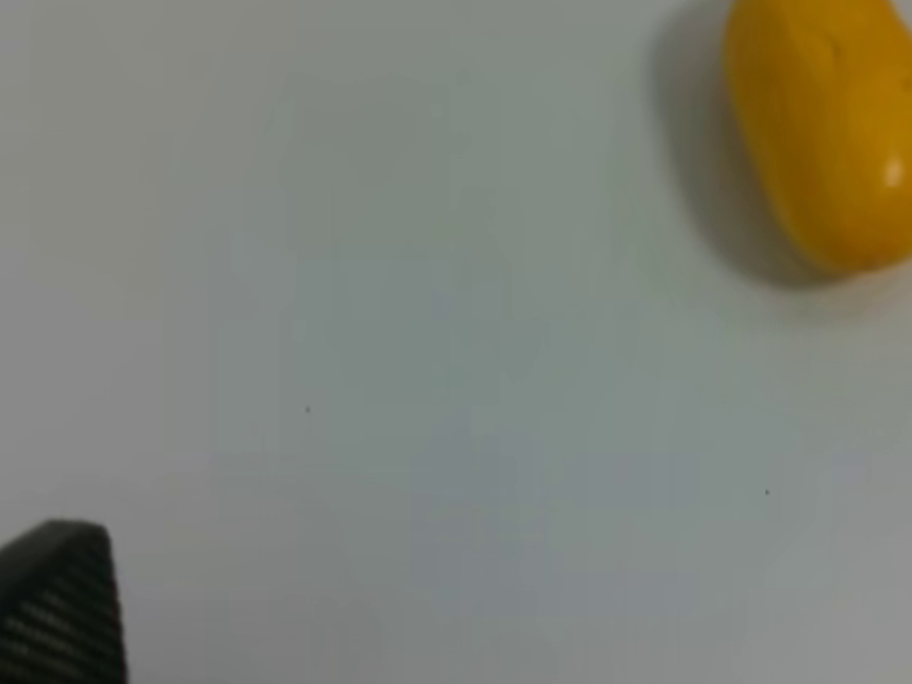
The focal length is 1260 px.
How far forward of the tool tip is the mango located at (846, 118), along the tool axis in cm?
The forward distance from the fingertips along the tool axis to the mango located at (846, 118) is 24.6 cm.
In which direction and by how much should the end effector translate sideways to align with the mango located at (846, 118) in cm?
The left/right displacement of the mango located at (846, 118) relative to the tool tip is 7.4 cm to the right.
